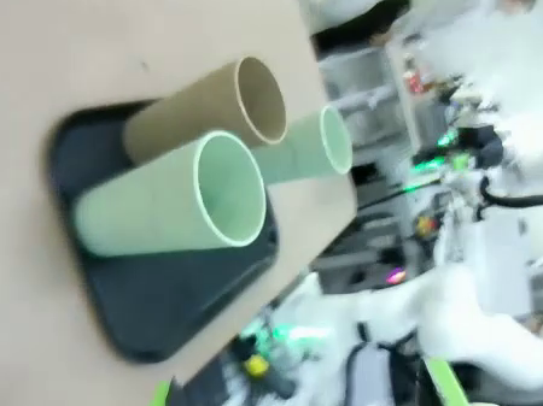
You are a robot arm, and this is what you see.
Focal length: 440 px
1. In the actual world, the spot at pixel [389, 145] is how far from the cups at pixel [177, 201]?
223.4 centimetres
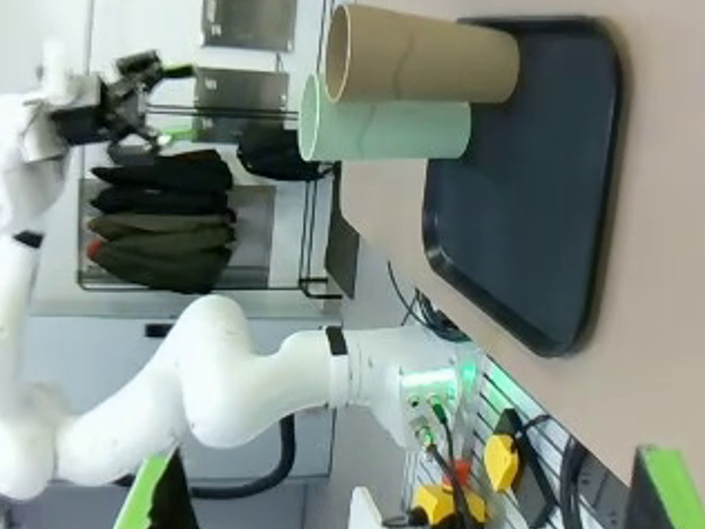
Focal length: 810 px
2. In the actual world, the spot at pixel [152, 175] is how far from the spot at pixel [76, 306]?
91.3 centimetres
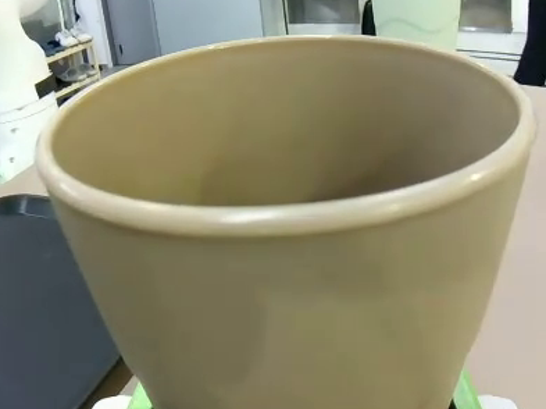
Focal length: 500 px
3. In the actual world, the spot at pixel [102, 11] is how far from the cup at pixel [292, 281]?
520.9 centimetres
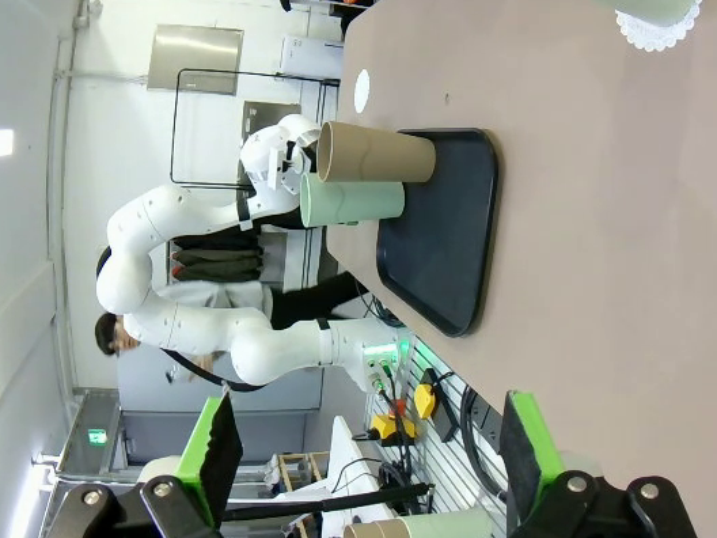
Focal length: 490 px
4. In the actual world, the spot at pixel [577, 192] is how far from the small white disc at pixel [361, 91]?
69.9 centimetres
